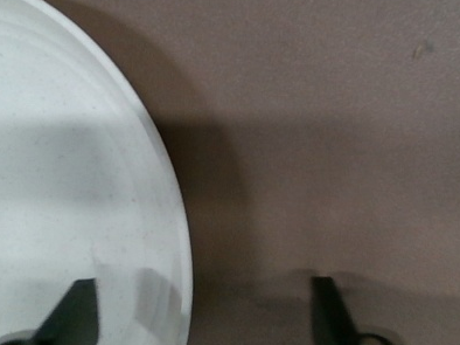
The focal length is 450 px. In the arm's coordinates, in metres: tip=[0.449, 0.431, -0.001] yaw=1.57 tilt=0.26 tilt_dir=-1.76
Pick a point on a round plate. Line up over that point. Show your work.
Round plate: at (16, 179)
Spot straight below the gripper: (204, 294)
Offset right in the picture ≈ -0.073 m
Offset up in the picture ≈ 0.041 m
Picture right, in the arm's axes = (cos(yaw), sin(yaw)) = (cos(1.57), sin(1.57)) = (0.001, 1.000)
Picture up, in the arm's axes = (-sin(yaw), cos(yaw)) = (-1.000, 0.001)
Move = offset right × picture right + offset up × picture up = -0.073 × (0.001, 1.000) + 0.041 × (-1.000, 0.001) = (-0.041, -0.073) m
Goal = tip + move = (0.449, 0.431) + (-0.041, -0.073) = (0.408, 0.358) m
Distance to move = √((-0.041)² + (-0.073)²) = 0.084 m
Already lined up (within 0.02 m)? 0.084 ≥ 0.02, so no
